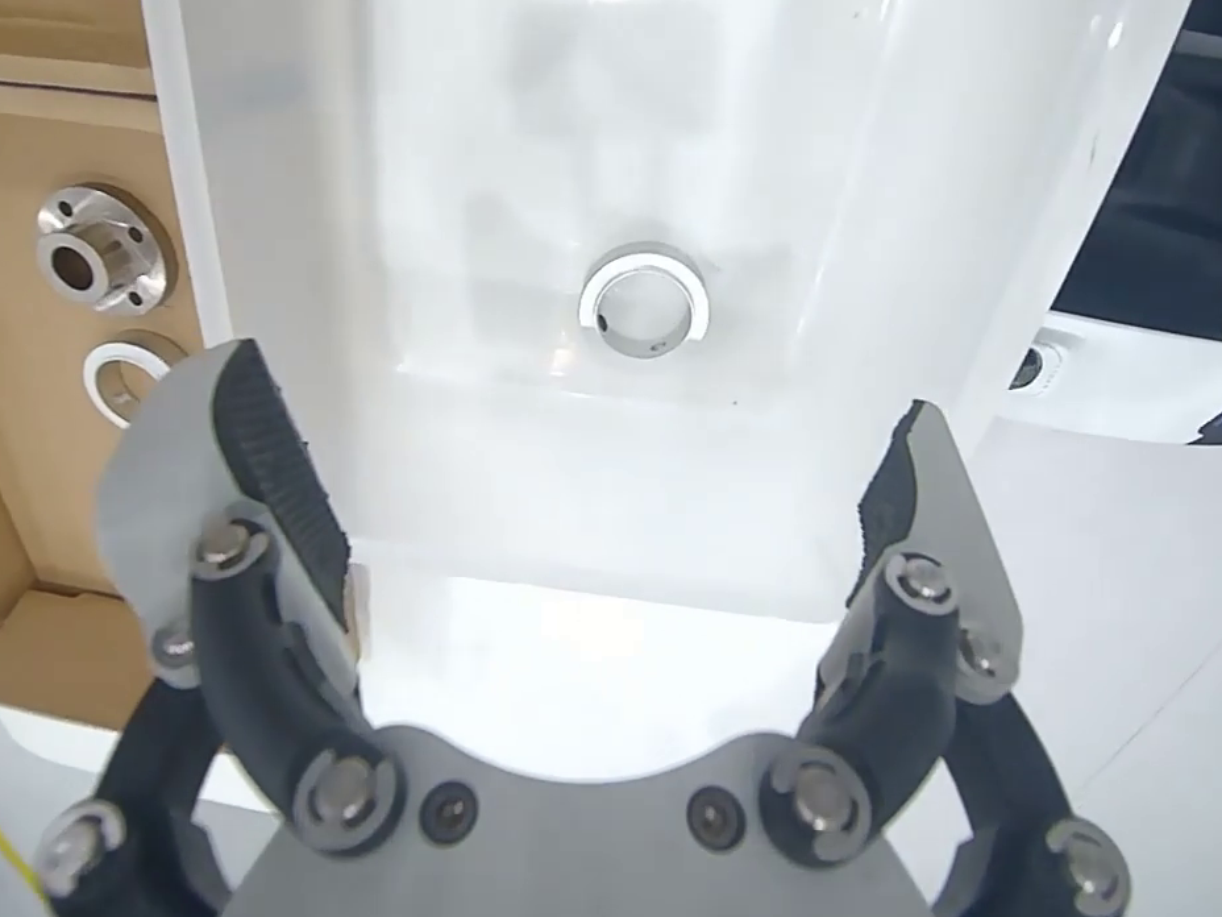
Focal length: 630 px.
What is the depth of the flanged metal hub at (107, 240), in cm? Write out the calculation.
Physical span: about 5.1 cm
Opposite edges: (107, 185), (107, 312)
Span in pixels = 312 - 185 = 127 px
Depth = focal length * physical span / span in pixels = 630 * 5.1 / 127 = 25.3 cm
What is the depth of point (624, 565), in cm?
20.7
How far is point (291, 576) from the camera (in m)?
0.080
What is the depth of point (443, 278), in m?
0.252
